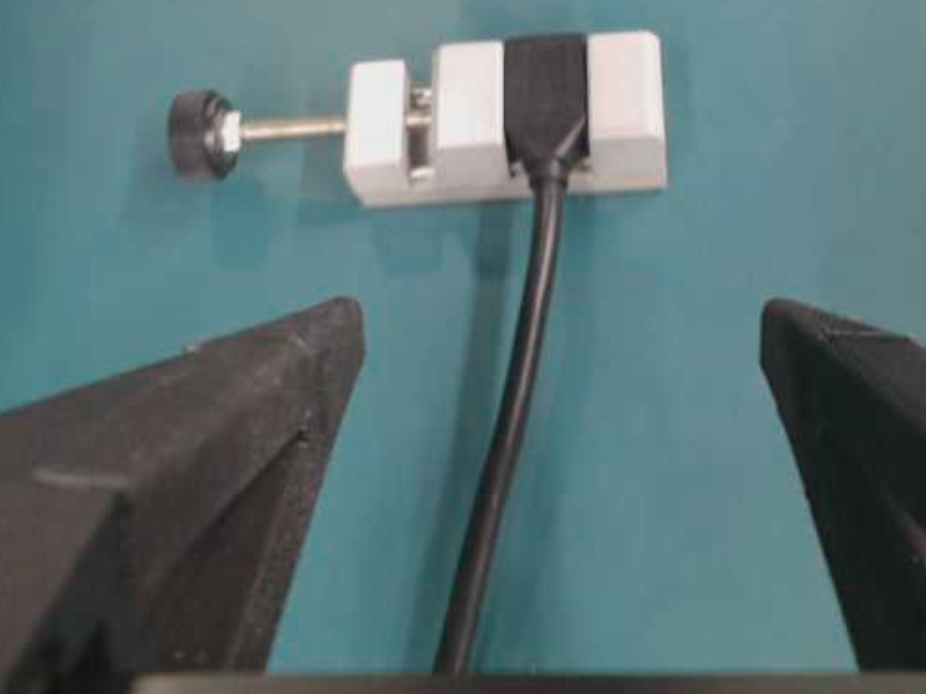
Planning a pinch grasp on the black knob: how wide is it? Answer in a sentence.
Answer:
The width across the black knob works out to 0.4 inches.
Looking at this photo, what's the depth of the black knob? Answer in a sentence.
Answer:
Along the camera's viewing axis, the black knob is 9.9 inches out.
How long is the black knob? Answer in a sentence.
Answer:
The length of the black knob is about 0.7 inches.
